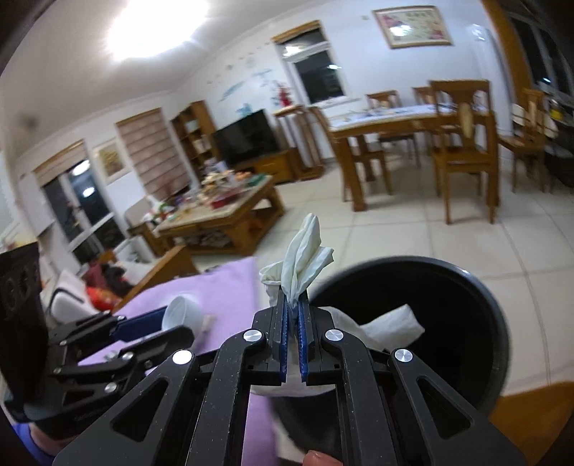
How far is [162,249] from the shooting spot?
2.740 meters

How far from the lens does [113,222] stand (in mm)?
2750

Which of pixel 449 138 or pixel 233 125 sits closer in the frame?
pixel 449 138

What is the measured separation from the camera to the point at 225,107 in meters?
3.330

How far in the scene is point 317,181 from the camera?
2.927m

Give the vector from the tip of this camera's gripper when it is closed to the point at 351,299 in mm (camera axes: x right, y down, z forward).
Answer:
(87, 45, 163)

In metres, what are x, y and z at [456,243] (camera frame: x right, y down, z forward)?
(1.075, 0.019, 1.127)

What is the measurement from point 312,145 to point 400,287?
10.098ft

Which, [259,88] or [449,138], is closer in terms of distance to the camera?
[449,138]

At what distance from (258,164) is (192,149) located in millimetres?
1668

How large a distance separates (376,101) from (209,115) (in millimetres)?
2910

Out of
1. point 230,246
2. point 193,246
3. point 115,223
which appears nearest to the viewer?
point 230,246

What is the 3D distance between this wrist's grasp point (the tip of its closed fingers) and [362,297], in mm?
196

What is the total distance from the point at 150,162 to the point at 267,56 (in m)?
2.690

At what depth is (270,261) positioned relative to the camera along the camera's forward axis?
172.3 centimetres

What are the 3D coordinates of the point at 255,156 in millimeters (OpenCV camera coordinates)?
(-530, -1344, 3387)

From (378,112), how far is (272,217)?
1.403m

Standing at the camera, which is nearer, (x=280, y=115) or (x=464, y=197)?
(x=464, y=197)

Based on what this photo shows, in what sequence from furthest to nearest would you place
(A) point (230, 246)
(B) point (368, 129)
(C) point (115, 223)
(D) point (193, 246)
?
(C) point (115, 223) → (D) point (193, 246) → (A) point (230, 246) → (B) point (368, 129)

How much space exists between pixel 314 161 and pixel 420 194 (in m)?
1.701

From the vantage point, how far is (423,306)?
25.3 cm

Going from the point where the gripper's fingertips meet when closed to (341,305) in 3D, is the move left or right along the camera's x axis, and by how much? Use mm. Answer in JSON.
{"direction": "right", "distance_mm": 73}

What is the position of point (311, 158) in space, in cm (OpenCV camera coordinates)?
(33.3, -116.4, 301.5)

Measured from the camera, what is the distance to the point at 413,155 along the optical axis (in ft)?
8.351

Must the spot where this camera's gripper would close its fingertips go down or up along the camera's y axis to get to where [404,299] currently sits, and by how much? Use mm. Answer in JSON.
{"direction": "down", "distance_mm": 45}

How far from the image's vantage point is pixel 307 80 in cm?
272.1

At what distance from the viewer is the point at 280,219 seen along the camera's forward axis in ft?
7.602
